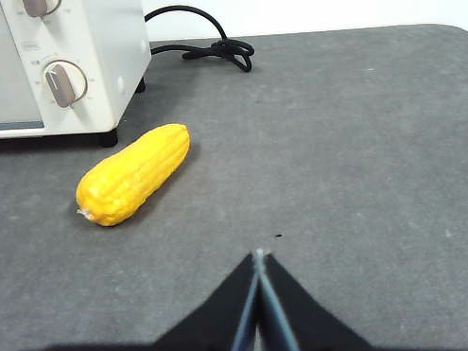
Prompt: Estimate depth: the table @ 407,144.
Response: About 42 centimeters.

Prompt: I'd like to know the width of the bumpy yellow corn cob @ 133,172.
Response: My estimate is 4 centimeters.

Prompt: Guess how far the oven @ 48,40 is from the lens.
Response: 35 centimeters from the camera.

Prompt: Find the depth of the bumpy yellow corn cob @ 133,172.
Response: Maybe 33 centimeters.

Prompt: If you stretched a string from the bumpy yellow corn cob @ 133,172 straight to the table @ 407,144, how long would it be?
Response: My estimate is 26 centimeters.

